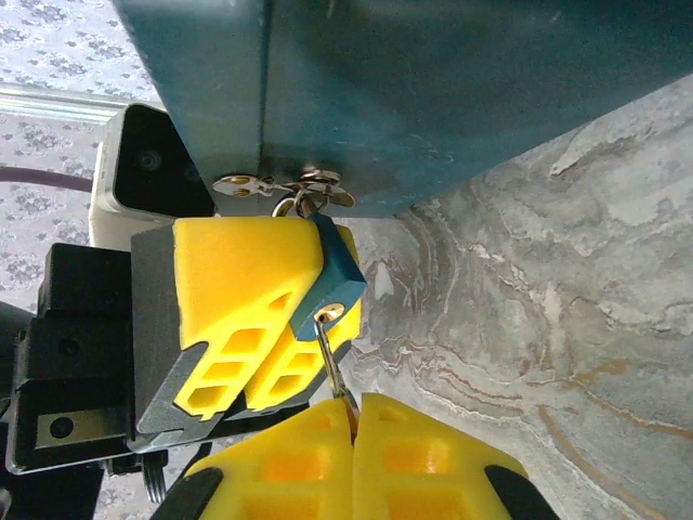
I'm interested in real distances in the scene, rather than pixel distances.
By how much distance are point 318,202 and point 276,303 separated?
33 mm

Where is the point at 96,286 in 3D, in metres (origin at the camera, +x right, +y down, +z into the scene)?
(-0.084, 0.009, 0.140)

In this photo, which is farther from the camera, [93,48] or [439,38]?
[93,48]

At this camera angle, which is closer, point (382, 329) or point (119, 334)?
point (119, 334)

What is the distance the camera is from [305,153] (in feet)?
0.314

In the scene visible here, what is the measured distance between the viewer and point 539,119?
90mm

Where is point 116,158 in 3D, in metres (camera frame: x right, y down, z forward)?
(-0.086, -0.038, 0.156)

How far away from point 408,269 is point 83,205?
73.4cm

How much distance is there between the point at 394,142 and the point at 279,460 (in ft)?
0.226

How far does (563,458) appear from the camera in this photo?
0.332 feet

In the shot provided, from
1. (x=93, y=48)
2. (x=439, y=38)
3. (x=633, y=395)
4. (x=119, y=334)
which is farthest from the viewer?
(x=93, y=48)

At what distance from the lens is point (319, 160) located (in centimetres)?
10.2

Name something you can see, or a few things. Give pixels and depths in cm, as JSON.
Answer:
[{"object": "tin", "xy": [433, 87], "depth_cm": 7.1}, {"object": "marble-patterned table", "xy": [563, 325], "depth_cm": 10.2}, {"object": "metal hasp", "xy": [284, 186], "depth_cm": 11.6}, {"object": "thin silvery key", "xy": [335, 363], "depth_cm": 10.9}, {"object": "padlock", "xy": [334, 271], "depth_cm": 10.2}]

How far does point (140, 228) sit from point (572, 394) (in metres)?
0.161

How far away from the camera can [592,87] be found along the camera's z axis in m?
0.077

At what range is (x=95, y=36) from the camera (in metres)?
0.619

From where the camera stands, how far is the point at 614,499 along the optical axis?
0.290 ft

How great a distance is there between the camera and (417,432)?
7.4 centimetres
